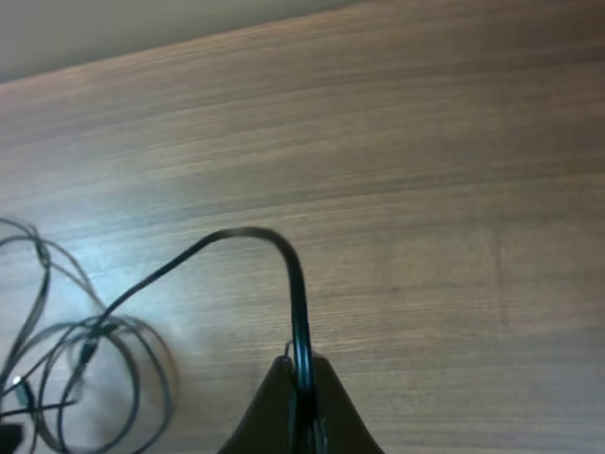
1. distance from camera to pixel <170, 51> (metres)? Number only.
0.508
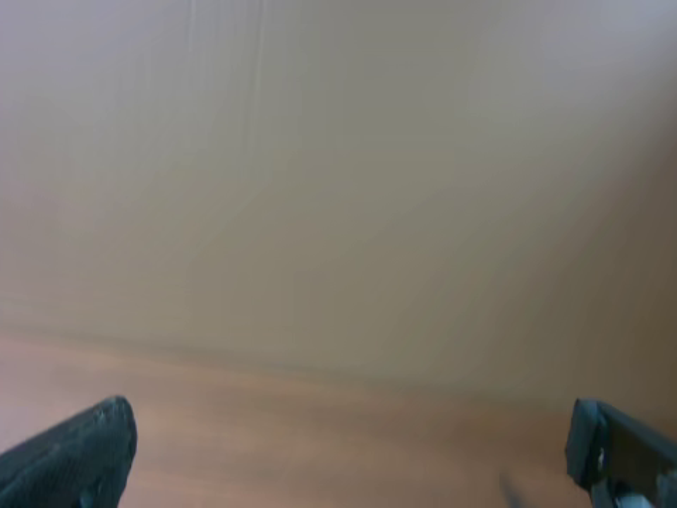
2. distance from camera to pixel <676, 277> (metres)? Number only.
0.599
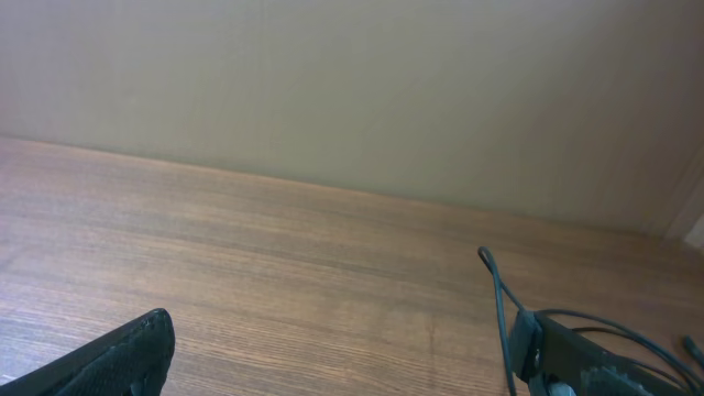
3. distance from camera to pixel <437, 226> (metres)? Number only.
0.558
